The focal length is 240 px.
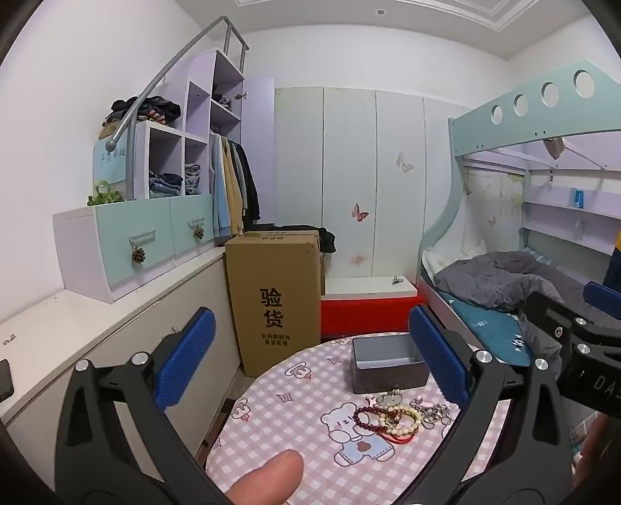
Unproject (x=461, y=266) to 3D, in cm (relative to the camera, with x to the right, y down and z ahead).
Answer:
(104.6, 18.9, 145.0)

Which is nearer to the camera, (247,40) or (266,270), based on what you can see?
(266,270)

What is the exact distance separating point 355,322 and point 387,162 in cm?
115.7

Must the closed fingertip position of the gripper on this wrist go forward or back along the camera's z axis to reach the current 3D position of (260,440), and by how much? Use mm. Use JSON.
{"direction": "forward", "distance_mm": 129}

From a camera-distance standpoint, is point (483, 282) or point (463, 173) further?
point (463, 173)

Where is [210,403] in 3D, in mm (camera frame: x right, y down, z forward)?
(-468, 753, 839)

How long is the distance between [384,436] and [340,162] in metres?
1.651

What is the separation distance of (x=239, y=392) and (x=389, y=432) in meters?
1.128

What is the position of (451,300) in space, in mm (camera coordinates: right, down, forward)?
(841, 369, 1244)

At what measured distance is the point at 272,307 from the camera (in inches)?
44.76

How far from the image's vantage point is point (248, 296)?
113.1cm

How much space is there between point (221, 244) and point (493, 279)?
1.665 metres

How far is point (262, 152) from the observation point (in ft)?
5.242

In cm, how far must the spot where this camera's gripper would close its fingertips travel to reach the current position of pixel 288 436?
30.1

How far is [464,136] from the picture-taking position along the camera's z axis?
4.451 feet

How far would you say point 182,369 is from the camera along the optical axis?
0.072 meters

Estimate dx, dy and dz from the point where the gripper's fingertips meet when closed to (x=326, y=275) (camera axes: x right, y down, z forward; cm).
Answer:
(10.6, 24.0, 170.7)

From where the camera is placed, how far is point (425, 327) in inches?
3.61

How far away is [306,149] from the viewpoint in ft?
5.449

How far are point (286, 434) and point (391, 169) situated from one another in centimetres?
171.7

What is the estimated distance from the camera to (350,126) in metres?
1.609

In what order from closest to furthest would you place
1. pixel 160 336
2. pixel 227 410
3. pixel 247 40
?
1. pixel 160 336
2. pixel 227 410
3. pixel 247 40

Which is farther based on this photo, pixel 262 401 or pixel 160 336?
pixel 160 336

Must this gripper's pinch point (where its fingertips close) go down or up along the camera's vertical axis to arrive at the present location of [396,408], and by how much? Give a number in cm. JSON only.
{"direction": "down", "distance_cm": 24.8}

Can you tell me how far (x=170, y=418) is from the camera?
21.04 inches

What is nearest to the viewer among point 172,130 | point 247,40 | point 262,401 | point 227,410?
point 262,401

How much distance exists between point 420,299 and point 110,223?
169.8 cm
